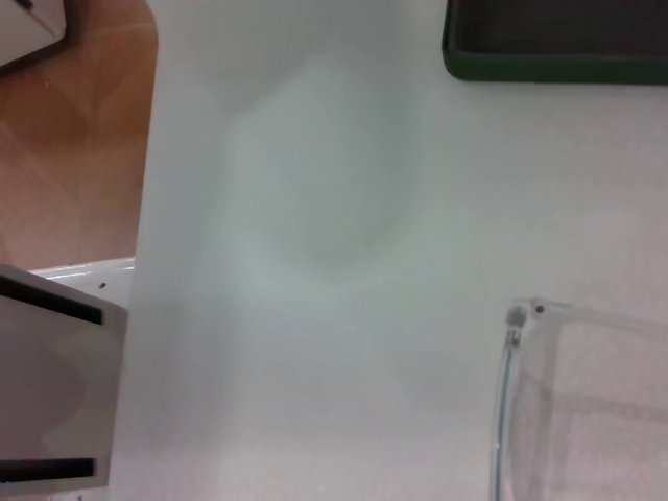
For point 502,317 versus point 121,67, the deeper object is point 121,67.
The image puts point 527,315 at a depth of 9.6 inches.
distance from point 121,67 to point 337,204 is roughly 37.4 inches
Of point 85,24 and point 337,204, nearest the camera position is point 337,204.
